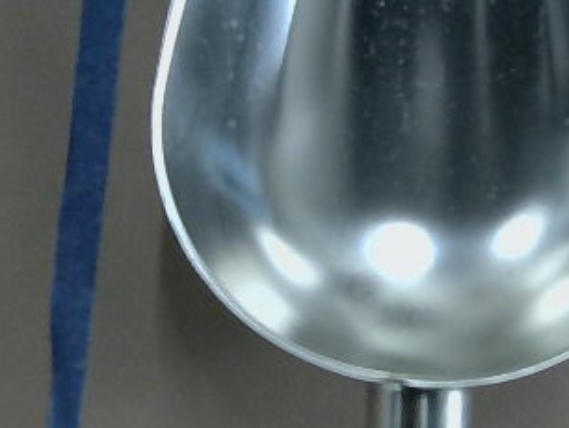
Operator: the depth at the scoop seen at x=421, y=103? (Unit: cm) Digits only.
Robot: 17.8
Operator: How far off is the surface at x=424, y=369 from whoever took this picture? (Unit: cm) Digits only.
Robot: 16.4
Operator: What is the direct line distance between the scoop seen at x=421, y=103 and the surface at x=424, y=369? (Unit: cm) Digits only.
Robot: 5.5
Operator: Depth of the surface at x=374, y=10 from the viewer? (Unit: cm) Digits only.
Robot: 18.2
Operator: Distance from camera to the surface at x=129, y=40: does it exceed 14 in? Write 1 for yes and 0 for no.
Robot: 0
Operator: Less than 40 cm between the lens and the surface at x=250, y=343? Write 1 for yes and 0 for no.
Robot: 1
